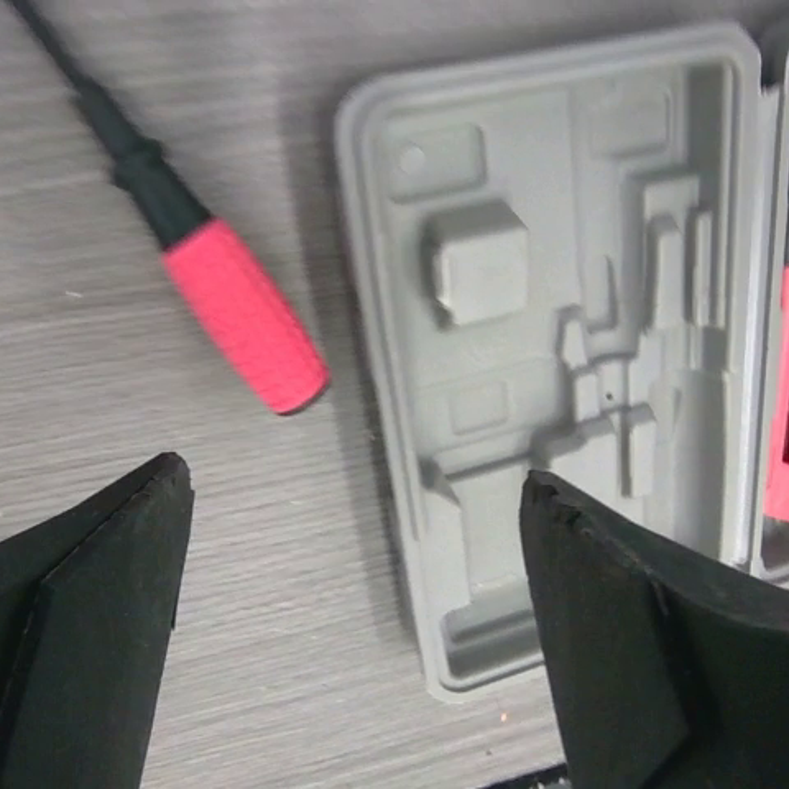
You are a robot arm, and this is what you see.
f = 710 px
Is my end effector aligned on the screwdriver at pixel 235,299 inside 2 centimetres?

no

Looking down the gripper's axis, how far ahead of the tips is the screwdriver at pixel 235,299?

Approximately 54 millimetres.

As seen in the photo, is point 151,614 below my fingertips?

Yes.

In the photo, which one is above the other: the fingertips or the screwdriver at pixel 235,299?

The screwdriver at pixel 235,299.

